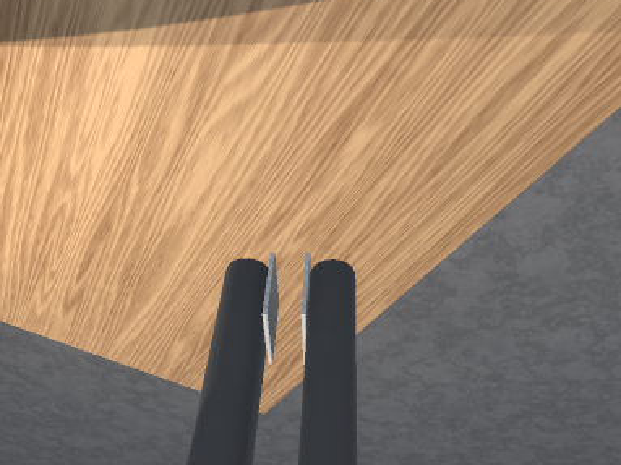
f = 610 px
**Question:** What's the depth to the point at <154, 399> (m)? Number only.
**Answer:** 2.362

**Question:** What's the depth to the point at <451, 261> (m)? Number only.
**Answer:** 1.552

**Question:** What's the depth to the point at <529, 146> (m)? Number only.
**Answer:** 0.494

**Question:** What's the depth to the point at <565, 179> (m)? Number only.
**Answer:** 1.304

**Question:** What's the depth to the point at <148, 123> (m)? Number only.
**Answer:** 0.535

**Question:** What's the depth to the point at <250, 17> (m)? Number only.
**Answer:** 0.447

